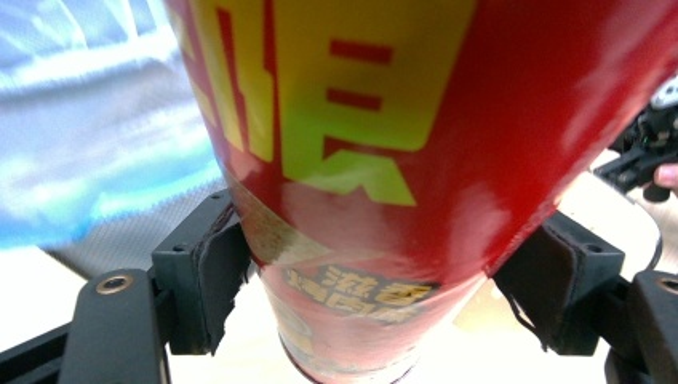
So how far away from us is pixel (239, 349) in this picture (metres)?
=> 0.323 m
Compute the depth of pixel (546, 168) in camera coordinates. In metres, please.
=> 0.043 m
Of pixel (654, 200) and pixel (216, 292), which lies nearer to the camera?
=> Pixel (216, 292)
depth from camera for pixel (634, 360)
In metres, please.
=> 0.064 m
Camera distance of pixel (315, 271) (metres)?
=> 0.061 m
